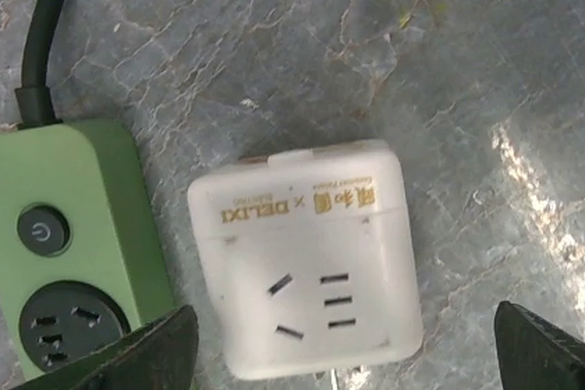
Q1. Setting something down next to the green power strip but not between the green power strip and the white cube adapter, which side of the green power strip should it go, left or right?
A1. Left

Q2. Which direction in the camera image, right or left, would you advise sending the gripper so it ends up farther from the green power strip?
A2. Right

